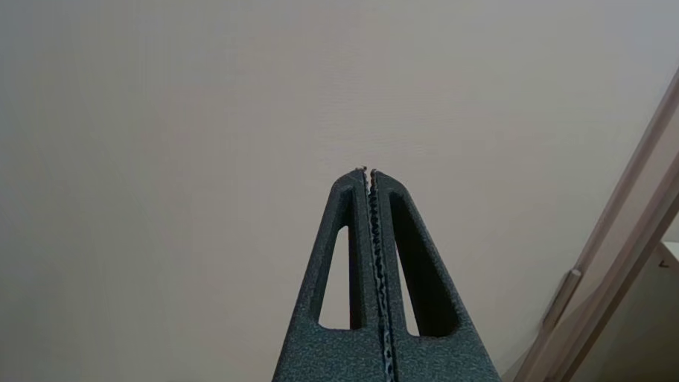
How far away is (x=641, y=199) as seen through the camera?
636mm

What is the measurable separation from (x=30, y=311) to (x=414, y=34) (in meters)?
0.690

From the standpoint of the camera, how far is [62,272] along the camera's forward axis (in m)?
0.665

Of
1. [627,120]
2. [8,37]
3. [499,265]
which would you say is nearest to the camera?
[8,37]

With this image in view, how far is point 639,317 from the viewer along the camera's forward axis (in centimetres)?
74.1

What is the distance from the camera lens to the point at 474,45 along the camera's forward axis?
0.523 m

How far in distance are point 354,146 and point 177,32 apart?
9.18 inches

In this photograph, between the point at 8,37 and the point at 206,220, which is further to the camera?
the point at 206,220

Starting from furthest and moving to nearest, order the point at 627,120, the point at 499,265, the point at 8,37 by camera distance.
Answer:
the point at 499,265 > the point at 627,120 > the point at 8,37

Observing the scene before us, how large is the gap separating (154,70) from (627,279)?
697 mm

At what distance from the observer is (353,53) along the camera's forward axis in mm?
520

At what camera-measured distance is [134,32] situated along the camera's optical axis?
0.491m

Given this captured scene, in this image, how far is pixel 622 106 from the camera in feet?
1.885

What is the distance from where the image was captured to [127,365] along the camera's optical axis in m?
0.795

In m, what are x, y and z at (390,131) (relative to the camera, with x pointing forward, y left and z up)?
(0.576, -0.057, 0.070)

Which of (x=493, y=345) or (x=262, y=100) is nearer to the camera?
(x=262, y=100)

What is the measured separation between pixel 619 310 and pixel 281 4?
65.7 cm

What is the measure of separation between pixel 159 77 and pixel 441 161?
1.132 feet

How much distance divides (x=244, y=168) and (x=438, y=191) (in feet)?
0.820

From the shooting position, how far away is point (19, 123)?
538mm

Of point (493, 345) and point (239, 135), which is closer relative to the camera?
point (239, 135)

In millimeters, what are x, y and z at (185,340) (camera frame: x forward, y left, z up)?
(764, 258, -248)

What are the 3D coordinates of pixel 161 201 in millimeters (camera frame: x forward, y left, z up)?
(609, 235, -14)
